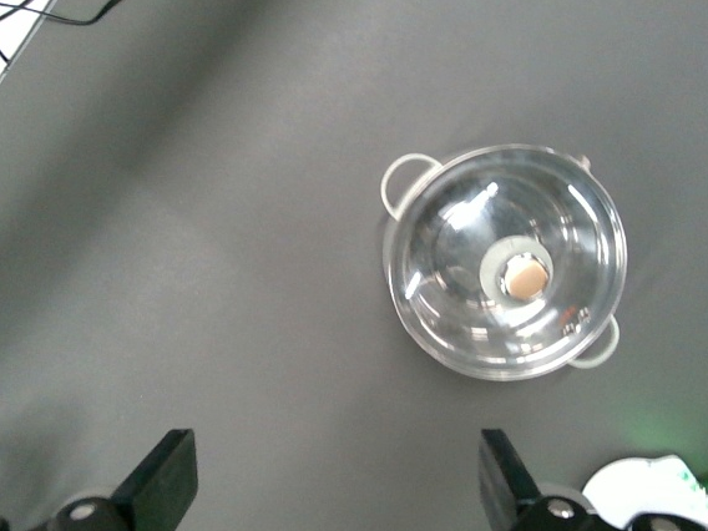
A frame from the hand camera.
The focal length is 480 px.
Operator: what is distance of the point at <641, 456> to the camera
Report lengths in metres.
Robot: 0.654 m
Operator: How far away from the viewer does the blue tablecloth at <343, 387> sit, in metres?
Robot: I can't find the blue tablecloth in this picture.
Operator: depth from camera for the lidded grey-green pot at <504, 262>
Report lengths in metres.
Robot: 0.438 m
